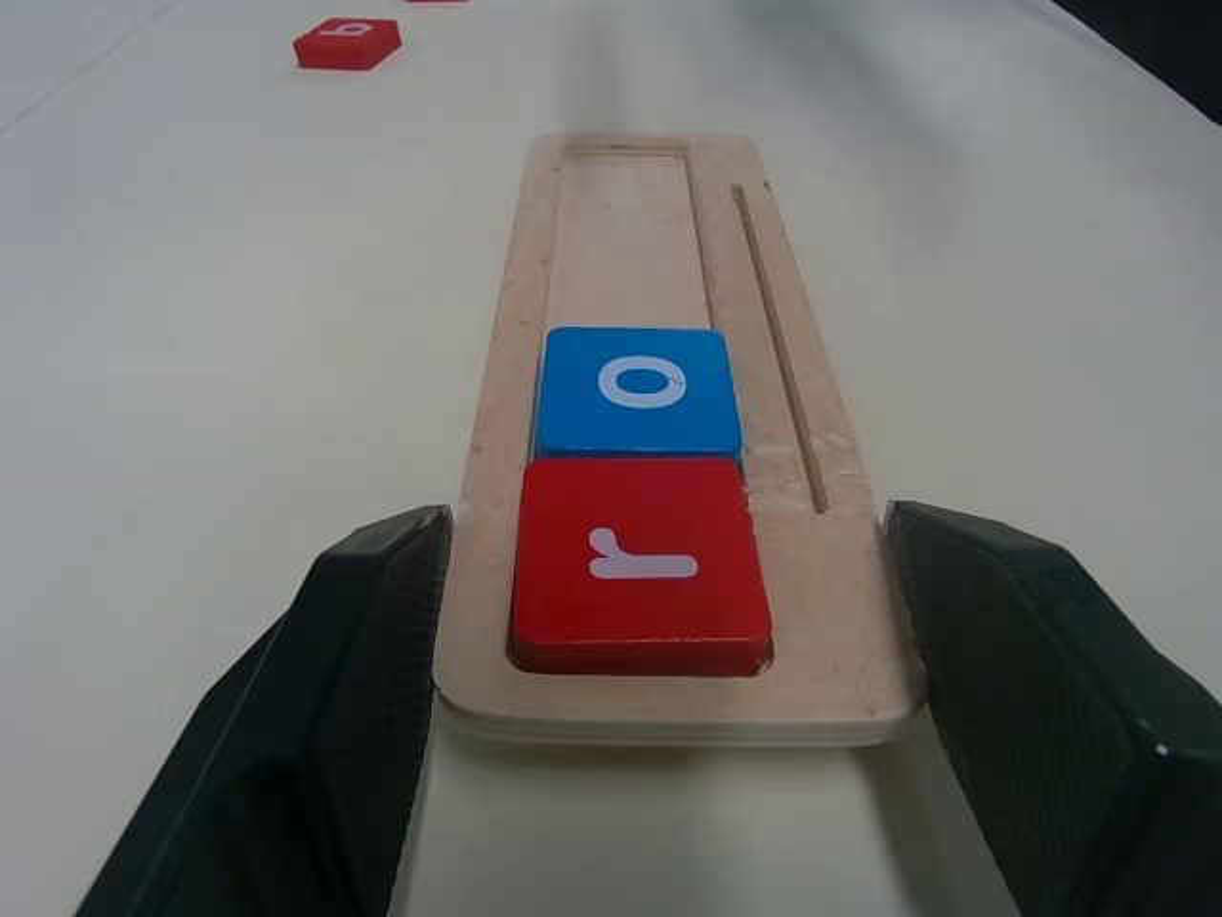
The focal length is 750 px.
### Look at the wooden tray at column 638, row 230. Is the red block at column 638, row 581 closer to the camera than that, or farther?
closer

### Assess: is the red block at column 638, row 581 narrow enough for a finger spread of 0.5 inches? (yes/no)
no

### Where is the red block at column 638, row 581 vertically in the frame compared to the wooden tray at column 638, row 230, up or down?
down

